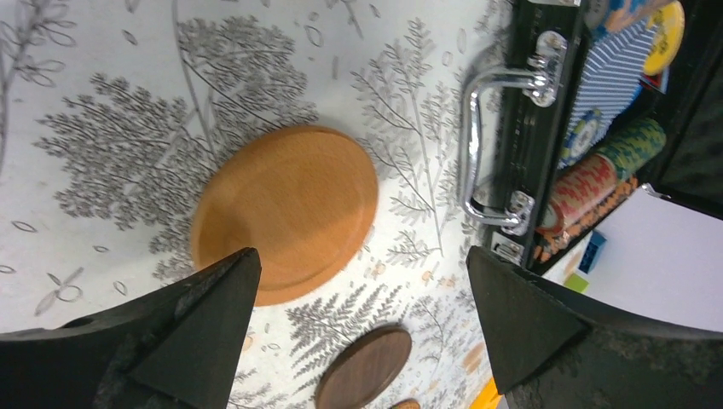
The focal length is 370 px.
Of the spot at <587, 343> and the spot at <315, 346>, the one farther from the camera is the spot at <315, 346>.
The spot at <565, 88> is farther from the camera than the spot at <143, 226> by 4.9 cm.
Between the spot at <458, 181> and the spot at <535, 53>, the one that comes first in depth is the spot at <535, 53>.
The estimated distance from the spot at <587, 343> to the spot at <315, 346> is 18.9 cm.
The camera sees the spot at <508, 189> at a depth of 24.2 cm.
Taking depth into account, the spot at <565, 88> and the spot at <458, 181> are 8.2 cm apart.
